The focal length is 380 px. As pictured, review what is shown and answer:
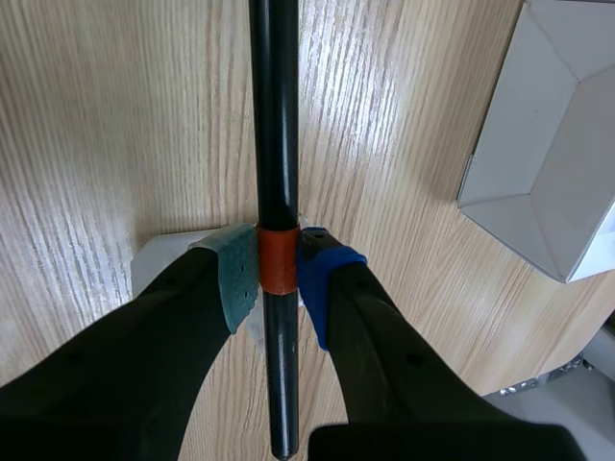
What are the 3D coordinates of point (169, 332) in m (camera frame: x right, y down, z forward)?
(-0.028, 0.020, 0.072)

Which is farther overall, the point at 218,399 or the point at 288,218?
the point at 218,399

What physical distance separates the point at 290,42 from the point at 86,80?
0.088m

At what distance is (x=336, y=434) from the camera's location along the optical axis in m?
0.043

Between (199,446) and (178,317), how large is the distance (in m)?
0.268

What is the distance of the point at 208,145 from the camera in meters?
0.159

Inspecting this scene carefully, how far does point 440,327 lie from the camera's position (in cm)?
32.1

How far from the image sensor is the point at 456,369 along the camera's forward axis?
1.256 ft

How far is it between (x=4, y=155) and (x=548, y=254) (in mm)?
234

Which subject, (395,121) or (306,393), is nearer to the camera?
(395,121)

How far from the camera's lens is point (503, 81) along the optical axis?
0.191 metres

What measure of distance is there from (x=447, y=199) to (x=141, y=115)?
0.175 metres

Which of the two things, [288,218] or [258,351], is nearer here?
[288,218]

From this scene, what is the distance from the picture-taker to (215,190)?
173 millimetres

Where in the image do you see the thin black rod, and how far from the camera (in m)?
[276,115], 0.091 m

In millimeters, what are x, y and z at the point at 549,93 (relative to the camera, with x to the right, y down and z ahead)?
(108, -62, 170)

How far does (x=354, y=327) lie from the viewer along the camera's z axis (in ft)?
0.250

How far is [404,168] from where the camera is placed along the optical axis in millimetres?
206
